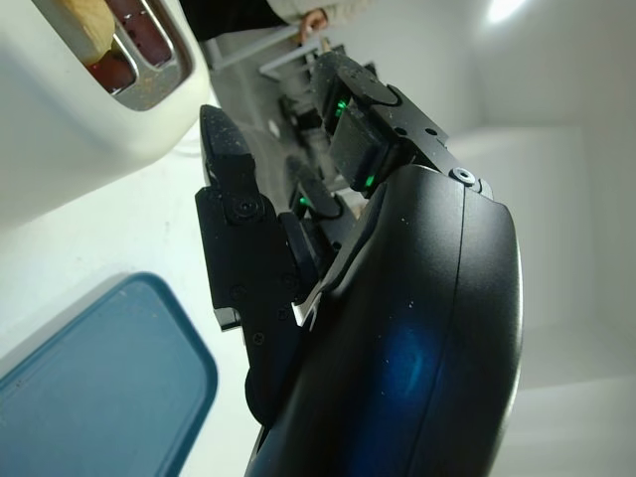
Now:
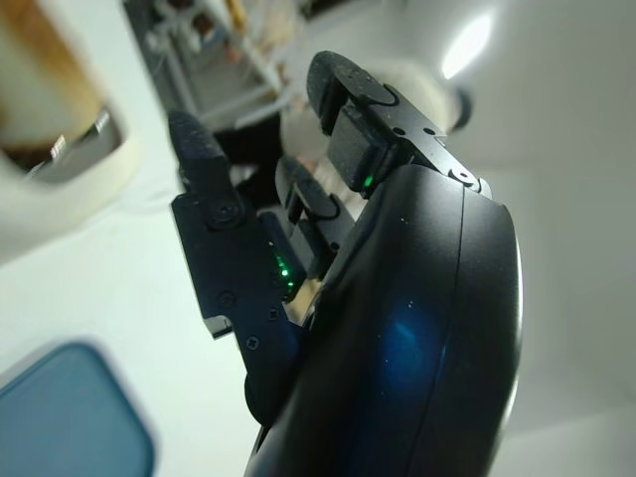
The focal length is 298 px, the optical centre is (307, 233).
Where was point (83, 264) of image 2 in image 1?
[141, 200]
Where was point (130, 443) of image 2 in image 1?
[192, 368]
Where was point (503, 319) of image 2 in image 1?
on the gripper
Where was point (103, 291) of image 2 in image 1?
[160, 228]
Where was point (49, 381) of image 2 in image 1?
[120, 309]
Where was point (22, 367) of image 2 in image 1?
[96, 295]
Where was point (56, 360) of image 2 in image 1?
[125, 290]
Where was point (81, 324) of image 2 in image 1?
[144, 258]
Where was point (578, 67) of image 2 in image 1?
out of view
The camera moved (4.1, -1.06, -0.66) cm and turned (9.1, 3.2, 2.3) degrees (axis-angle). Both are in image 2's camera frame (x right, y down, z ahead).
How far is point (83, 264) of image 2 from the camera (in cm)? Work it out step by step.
Match in image 1: (141, 200)
Lens distortion: small
Without the rotation = (141, 200) rotated by (-9.1, -3.2, -2.3) degrees = (119, 254)
Disparity in x = 119 - 83 = 36 px
Pixels from centre = 119 - 307 = -188 px
Depth = (focal length * move right - pixels from centre * move ahead) / disparity = (298 * 4.1 - (-188) * (-0.66)) / 36 = (1221.8 - 124.08) / 36 = 1097.72 / 36 = 30.5 cm
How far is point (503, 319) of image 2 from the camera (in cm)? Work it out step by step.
Match in image 1: it moves with the camera, so can't triangulate
Depth by eye ~ 6.0 cm
